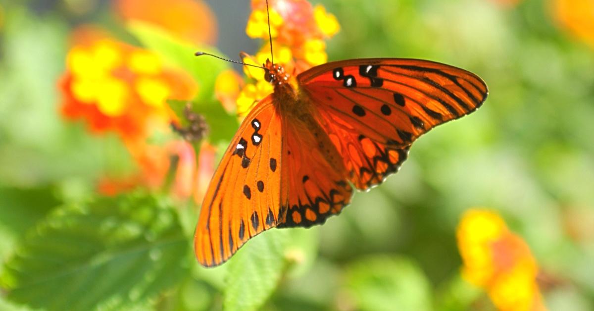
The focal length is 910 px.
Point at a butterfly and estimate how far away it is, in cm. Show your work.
Pixel: (324, 144)
Edges: (194, 236), (458, 68)
Apparent span = √((458 − 194)² + (236 − 68)²) = 313 px
Actual span ≈ 6.6 cm
Distance from the camera = focal length × actual span ÷ apparent span = 910 × 6.6 ÷ 313 = 19.2 cm
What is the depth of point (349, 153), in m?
0.203
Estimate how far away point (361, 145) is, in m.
0.201
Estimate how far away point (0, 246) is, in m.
0.229
